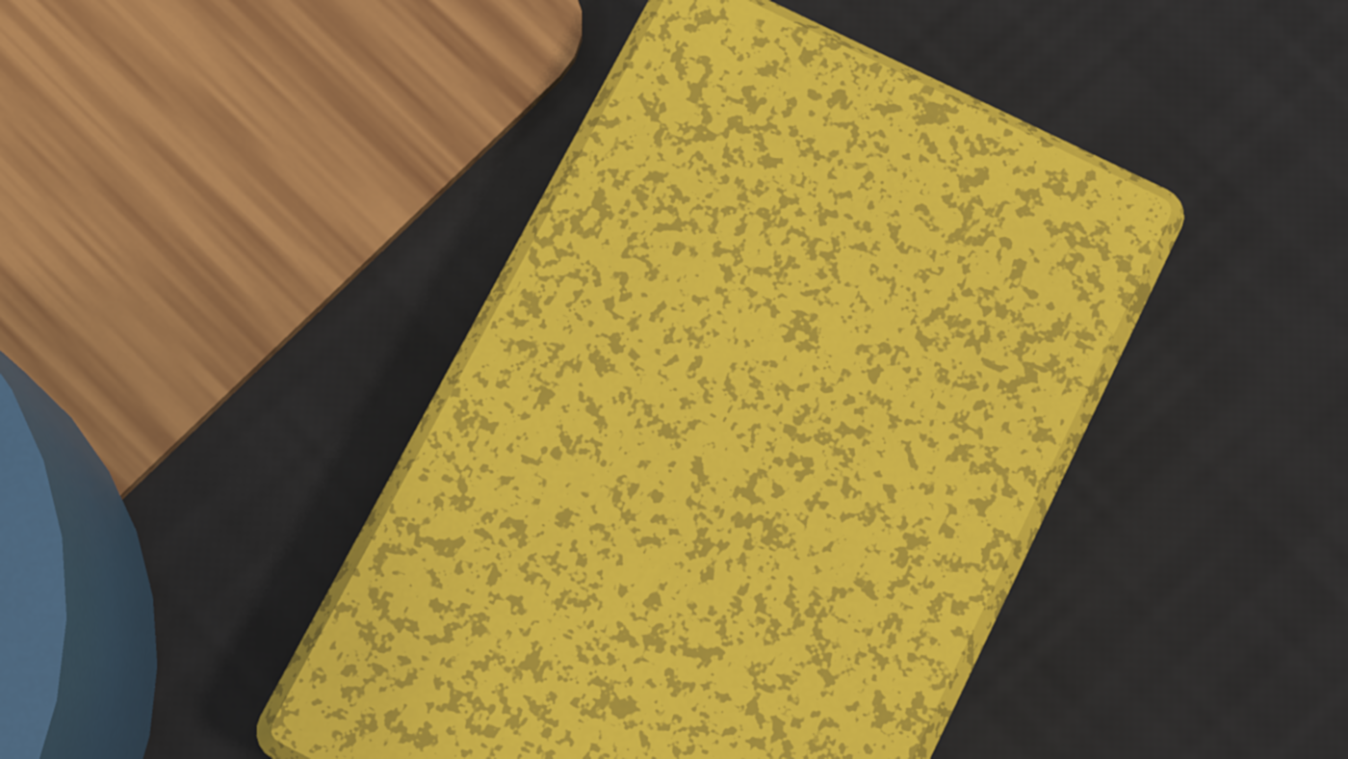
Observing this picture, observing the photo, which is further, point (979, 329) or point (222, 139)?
point (222, 139)

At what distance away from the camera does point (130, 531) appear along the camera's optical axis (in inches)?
11.73

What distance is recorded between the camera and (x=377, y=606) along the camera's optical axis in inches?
10.82

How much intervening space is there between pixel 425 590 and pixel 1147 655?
0.096 metres

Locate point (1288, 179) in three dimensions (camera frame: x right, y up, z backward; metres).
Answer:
(0.084, 0.027, -0.318)

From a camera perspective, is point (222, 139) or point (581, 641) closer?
point (581, 641)

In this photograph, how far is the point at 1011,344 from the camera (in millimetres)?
283

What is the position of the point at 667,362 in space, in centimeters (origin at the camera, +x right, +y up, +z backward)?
(-0.1, 0.2, -28.2)

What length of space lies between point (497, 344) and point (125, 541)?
0.179 feet

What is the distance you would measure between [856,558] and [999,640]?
0.035 metres

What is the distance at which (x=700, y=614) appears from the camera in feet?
0.903

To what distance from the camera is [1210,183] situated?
1.041 feet

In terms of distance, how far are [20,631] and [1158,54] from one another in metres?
0.171

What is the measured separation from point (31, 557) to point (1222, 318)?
0.158m

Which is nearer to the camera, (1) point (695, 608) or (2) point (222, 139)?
(1) point (695, 608)

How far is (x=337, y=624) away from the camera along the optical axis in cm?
27.4

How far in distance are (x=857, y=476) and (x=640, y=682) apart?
3.6cm

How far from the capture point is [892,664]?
0.899ft

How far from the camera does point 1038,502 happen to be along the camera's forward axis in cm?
27.9

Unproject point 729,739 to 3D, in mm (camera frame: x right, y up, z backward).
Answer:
(6, -42, -272)

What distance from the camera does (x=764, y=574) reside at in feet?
0.907
